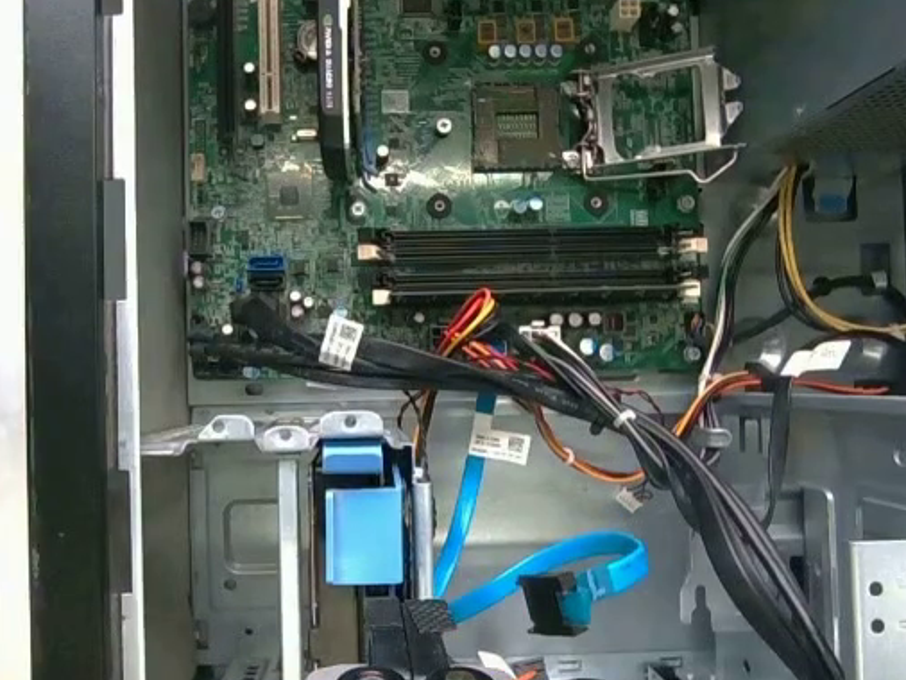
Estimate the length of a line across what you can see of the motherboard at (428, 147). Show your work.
Real size ≈ 23.6 cm
Edge pixels: (190, 147), (700, 147)
Apparent size = 700 - 190 = 510 px
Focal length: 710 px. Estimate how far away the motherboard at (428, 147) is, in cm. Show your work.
Depth = focal length * real size / apparent size = 710 * 23.6 / 510 = 32.9 cm
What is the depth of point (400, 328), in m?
0.336
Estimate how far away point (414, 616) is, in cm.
15.6
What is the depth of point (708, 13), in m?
0.337
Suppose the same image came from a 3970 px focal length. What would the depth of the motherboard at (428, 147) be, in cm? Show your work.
Depth = focal length * real size / apparent size = 3970 * 23.6 / 510 = 183.7 cm
